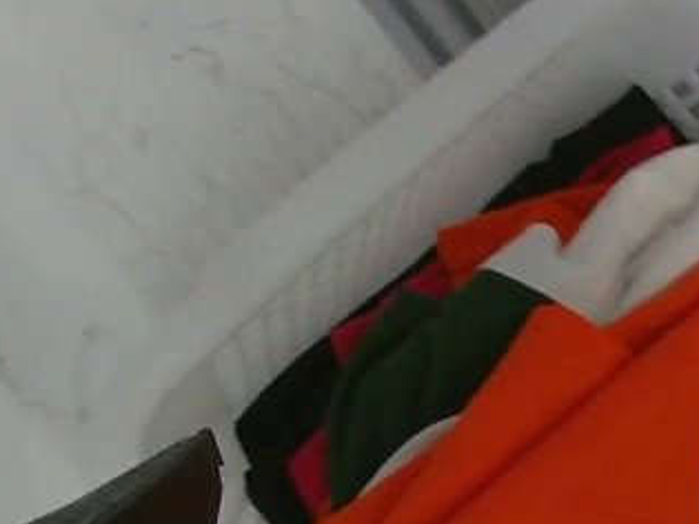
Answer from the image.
### Nearer to camera: the surface at x=662, y=107, or the surface at x=318, y=32?
Should be the surface at x=662, y=107.

### Nearer to camera: the surface at x=65, y=207, or the surface at x=637, y=194?
Should be the surface at x=637, y=194.

### Nearer to camera: the surface at x=347, y=38, or the surface at x=125, y=511?
Should be the surface at x=125, y=511.

### Depth estimate for the surface at x=189, y=167, please.
Looks like 35.3 cm.

### Roughly how far is the surface at x=189, y=167 from the surface at x=637, y=194 in the actual scene?
They're about 17.3 cm apart.

